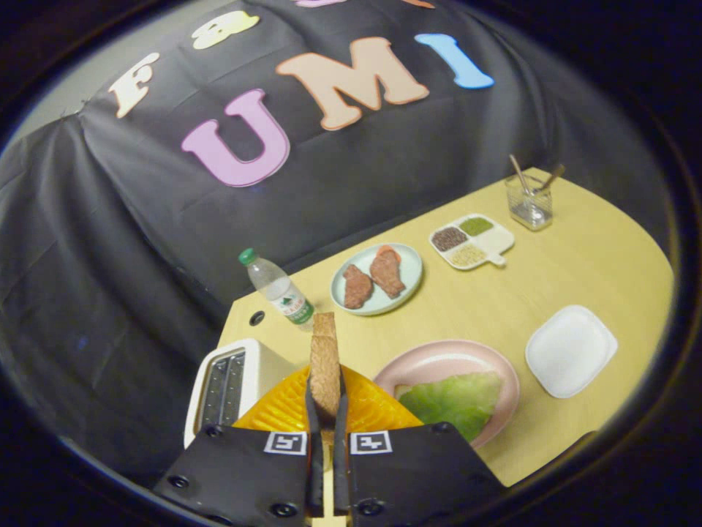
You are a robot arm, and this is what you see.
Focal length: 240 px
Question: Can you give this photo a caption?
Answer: A gripper works over a yellow table set with food, in front of a black curtain with colourful letters.

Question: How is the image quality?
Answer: Fairly clear, with fisheye distortion and dark corners.

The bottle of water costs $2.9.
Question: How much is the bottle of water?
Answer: The bottle of water costs $2.9.

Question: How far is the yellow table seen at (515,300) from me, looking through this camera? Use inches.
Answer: Its depth is about 12.6 inches.

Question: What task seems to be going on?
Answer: The gripper seems to be handling a slice of bread while preparing food.

